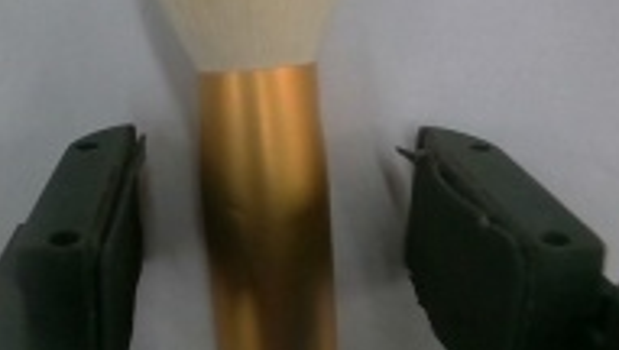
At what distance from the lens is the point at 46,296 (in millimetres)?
64

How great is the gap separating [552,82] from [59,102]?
74mm

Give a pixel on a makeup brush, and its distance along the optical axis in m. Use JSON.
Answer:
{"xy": [264, 238], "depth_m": 0.091}

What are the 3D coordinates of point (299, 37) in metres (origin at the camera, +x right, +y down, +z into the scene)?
(-0.001, -0.017, 0.085)

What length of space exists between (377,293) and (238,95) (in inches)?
1.71

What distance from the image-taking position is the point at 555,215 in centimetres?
7.6

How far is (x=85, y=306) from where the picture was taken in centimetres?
6.5

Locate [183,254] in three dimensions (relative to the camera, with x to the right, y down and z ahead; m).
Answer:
(-0.020, 0.012, 0.108)

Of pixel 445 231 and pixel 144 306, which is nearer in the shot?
pixel 445 231

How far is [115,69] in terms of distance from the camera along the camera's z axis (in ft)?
0.338

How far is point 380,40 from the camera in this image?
10.7cm

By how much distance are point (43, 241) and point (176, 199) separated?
43mm

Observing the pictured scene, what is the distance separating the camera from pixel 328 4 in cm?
8.7

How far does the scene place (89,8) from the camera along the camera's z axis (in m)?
0.101

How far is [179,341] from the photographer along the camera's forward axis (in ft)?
0.362

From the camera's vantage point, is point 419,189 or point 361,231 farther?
point 361,231

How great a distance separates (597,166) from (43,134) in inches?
3.32

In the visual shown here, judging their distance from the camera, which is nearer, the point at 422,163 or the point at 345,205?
the point at 422,163
